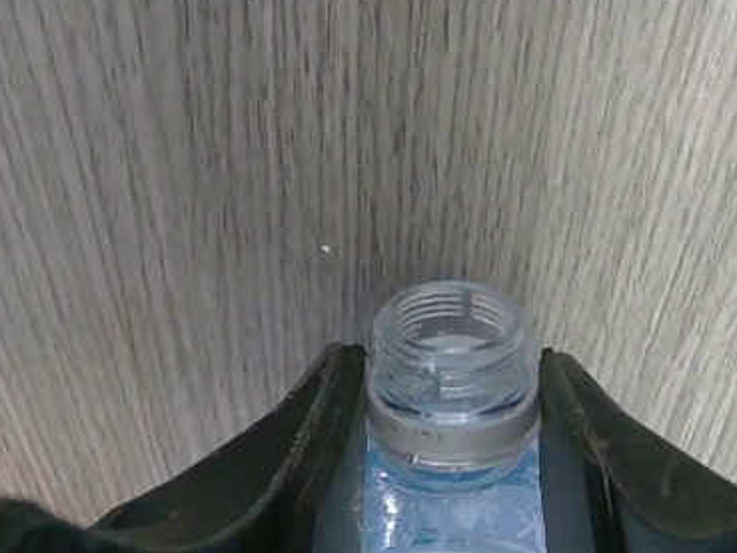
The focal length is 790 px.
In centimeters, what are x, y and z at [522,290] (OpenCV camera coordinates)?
(3.1, 0.3, 15.5)

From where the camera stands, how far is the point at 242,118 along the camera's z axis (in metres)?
0.14

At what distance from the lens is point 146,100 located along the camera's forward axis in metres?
0.13

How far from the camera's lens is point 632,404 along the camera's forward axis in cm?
17.5

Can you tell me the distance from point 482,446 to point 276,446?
0.05 meters

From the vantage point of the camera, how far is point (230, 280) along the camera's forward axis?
15.9cm

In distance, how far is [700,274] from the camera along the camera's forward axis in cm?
14.9

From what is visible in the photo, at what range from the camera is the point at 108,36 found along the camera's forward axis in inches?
5.01

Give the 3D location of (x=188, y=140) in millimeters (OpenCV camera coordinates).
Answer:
(-30, -23, 138)

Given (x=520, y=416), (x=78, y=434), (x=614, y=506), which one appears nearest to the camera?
(x=614, y=506)

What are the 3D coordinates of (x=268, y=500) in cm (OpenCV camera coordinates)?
(-1.0, 2.3, 8.1)

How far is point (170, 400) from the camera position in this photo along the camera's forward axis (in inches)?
7.21

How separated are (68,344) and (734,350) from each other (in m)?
0.14

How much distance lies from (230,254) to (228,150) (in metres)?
0.02

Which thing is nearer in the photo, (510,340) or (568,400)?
(568,400)

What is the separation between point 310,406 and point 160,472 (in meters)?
0.10

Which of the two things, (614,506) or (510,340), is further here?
(510,340)

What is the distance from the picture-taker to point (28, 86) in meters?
0.13

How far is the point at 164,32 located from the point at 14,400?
3.95 inches

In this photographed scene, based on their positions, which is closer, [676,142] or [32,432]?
[676,142]

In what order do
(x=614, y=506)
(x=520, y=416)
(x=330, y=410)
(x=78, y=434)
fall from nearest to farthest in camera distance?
(x=614, y=506)
(x=330, y=410)
(x=520, y=416)
(x=78, y=434)

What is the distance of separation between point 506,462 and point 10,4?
11.0cm

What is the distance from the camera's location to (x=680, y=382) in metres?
0.17
